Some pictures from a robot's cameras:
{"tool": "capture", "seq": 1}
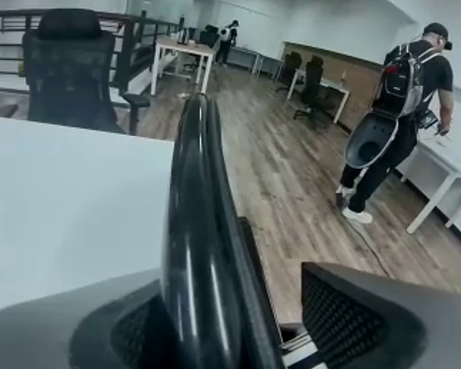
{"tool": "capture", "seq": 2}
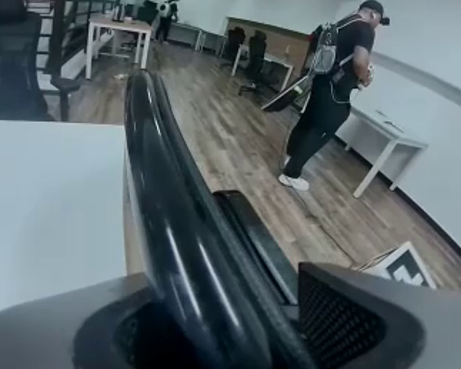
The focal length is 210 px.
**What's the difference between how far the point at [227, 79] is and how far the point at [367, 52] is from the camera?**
By about 10.7 feet.

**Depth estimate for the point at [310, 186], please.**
6.4 feet or so.

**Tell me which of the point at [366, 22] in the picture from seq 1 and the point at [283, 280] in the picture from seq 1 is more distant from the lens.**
The point at [366, 22] in the picture from seq 1 is further away.

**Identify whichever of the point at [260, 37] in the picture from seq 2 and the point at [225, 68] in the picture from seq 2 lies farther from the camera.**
The point at [225, 68] in the picture from seq 2 is deeper.

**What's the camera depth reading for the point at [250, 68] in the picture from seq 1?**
I'd estimate 18.2 feet.

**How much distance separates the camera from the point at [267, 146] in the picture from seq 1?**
The point at [267, 146] in the picture from seq 1 sits about 8.1 feet away.

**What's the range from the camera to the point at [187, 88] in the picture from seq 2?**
Roughly 10.5 feet.

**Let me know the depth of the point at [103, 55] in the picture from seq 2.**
11.2 feet.

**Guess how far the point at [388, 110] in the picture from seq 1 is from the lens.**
Close to 4.1 feet.

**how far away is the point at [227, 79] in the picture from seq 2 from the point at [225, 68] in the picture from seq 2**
That's roughly 3.6 feet.

